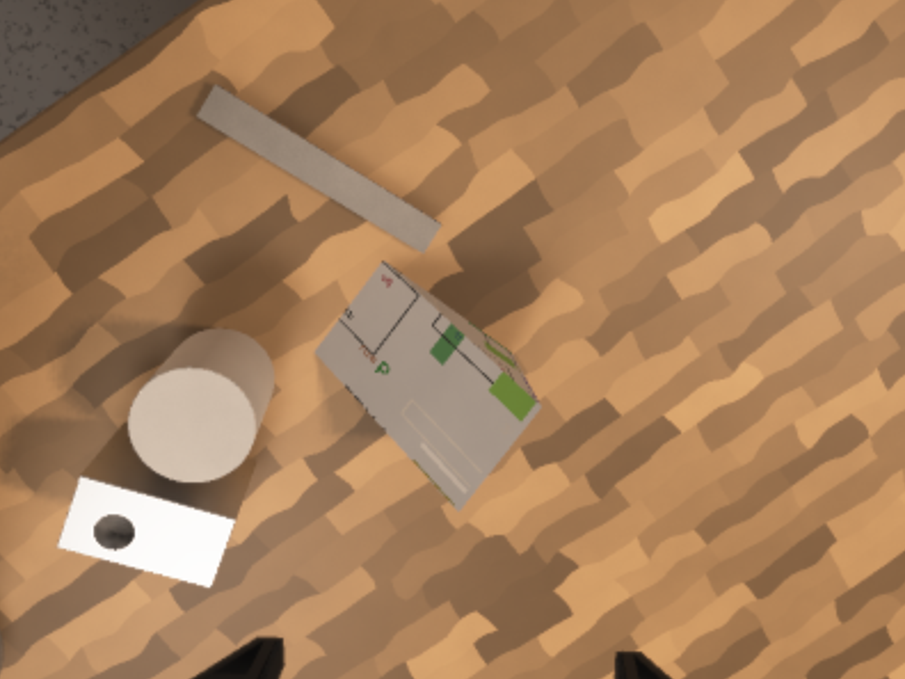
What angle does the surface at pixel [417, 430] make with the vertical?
~45 degrees
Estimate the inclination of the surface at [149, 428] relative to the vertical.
~90 degrees
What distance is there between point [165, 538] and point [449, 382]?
~13.3 centimeters
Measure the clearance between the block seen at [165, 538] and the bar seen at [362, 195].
~13.0 centimeters
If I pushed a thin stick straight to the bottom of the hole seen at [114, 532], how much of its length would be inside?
~1.3 centimeters
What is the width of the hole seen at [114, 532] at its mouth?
~1.6 centimeters
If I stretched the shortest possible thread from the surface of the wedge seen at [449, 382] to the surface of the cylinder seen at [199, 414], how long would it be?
~2.0 centimeters
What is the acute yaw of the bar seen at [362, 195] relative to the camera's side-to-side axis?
~32 degrees
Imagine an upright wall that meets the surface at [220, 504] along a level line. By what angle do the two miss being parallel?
~2 degrees
